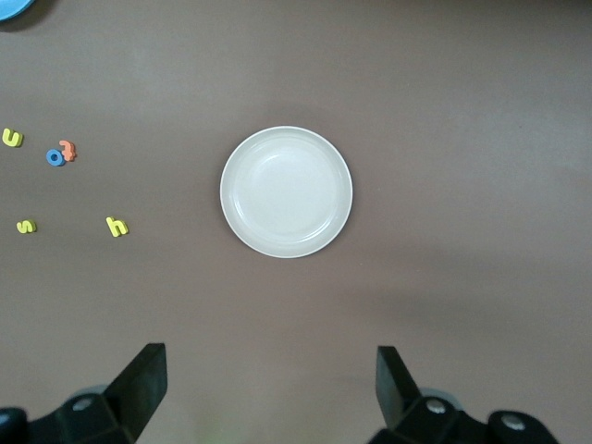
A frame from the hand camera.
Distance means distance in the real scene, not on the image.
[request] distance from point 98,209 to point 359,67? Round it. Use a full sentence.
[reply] A straight line from point 98,209 to point 359,67 would be 46 cm long.
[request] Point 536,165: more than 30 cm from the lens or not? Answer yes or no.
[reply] Yes.
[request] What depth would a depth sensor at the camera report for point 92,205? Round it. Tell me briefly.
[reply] Point 92,205 lies at roughly 58 cm from the camera.
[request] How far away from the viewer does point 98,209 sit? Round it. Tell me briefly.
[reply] Looking through the camera, point 98,209 is about 58 cm away.
